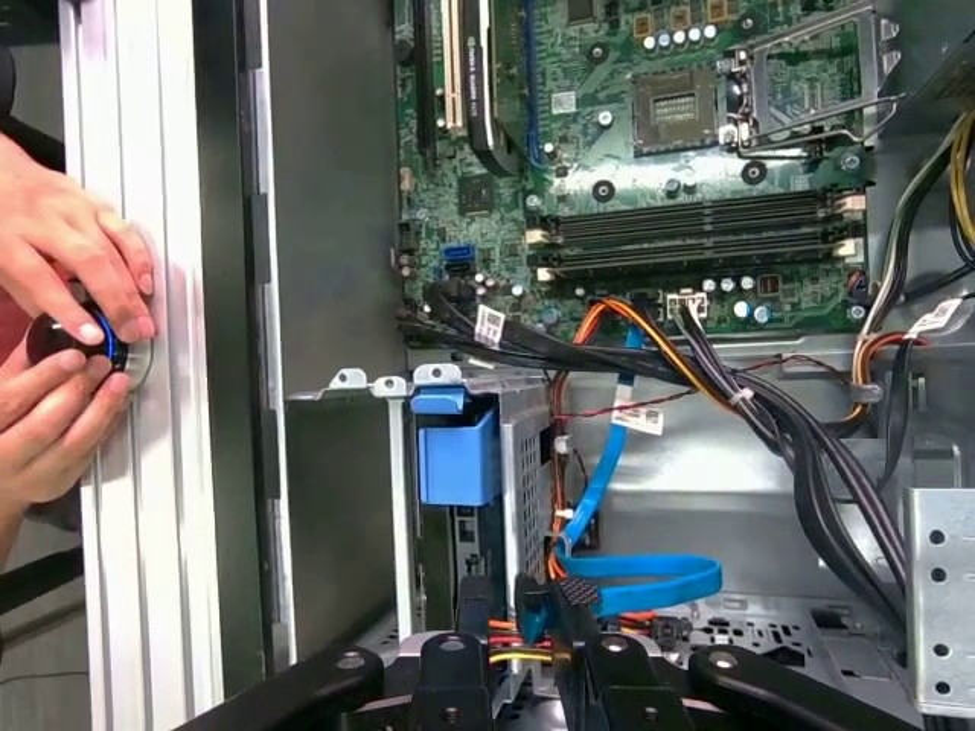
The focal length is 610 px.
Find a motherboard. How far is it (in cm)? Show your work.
Pixel: (581, 166)
Edge pixels: (401, 169), (869, 169)
Size in pixels = 869 - 401 = 468 px
True size ≈ 24.6 cm
Distance from the camera = focal length * true size / size in pixels = 610 * 24.6 / 468 = 32.1 cm
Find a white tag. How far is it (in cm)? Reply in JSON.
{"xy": [489, 326], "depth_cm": 27.3}
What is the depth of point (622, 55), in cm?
32.2
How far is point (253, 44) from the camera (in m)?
0.21
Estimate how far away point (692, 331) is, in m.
0.27
